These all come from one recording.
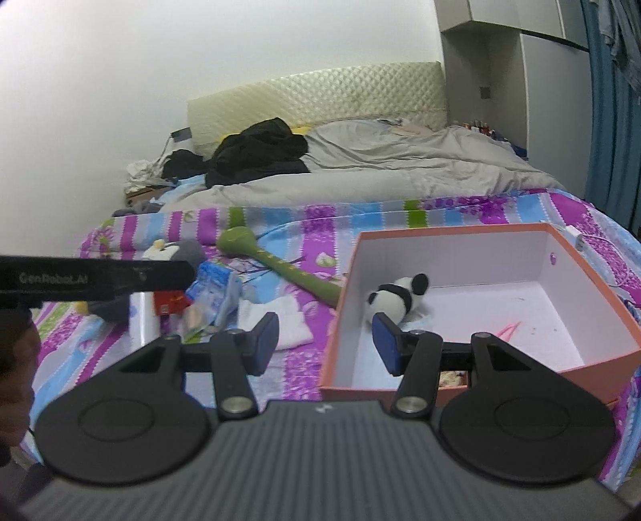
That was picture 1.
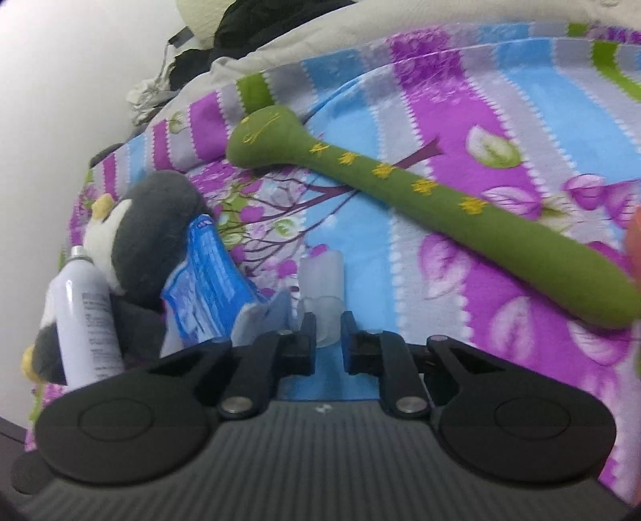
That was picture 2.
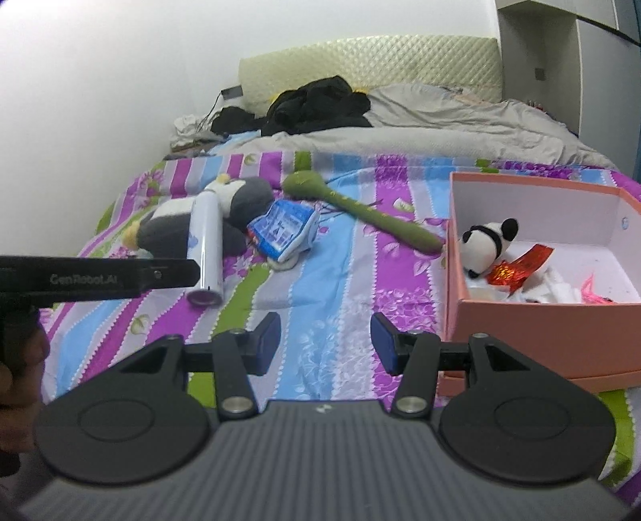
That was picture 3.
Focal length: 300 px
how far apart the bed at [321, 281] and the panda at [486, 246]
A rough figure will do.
Approximately 9 inches
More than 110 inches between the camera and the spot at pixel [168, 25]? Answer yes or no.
No
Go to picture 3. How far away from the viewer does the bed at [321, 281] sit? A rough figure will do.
Approximately 17 inches
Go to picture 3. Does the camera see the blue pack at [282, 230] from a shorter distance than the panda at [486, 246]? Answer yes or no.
No
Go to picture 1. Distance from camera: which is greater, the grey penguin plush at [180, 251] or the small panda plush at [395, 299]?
The grey penguin plush
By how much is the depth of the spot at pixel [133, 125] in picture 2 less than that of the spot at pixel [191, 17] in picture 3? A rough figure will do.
10 inches
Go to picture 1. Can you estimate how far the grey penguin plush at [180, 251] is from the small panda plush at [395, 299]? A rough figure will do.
Approximately 18 inches
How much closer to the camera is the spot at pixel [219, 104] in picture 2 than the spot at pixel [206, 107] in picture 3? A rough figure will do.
65 inches
